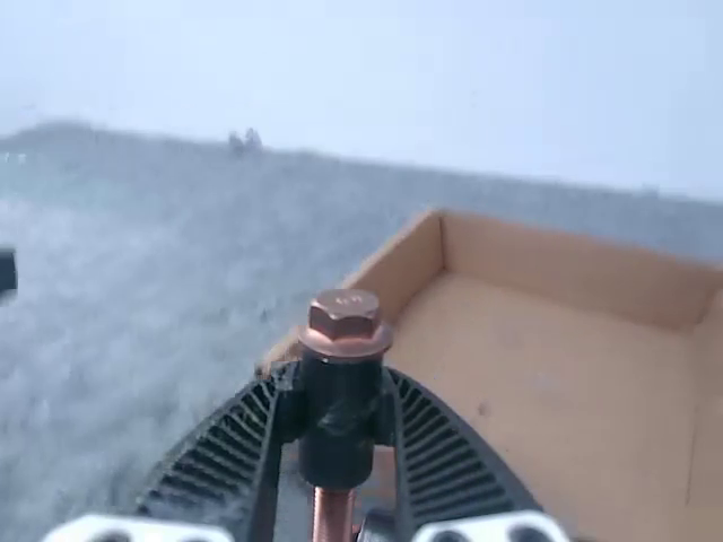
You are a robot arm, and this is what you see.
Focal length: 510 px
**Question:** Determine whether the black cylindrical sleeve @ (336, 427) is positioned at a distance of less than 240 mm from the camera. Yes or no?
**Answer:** Yes

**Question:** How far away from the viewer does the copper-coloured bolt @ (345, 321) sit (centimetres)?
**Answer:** 10.7 cm

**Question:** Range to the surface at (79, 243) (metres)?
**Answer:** 0.364 m

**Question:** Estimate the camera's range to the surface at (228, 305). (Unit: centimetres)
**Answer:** 29.3 cm

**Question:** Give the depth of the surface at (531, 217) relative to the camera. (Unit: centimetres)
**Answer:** 35.4 cm

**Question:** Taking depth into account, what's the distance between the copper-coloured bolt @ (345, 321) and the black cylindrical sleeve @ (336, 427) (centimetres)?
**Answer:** 2.4 cm

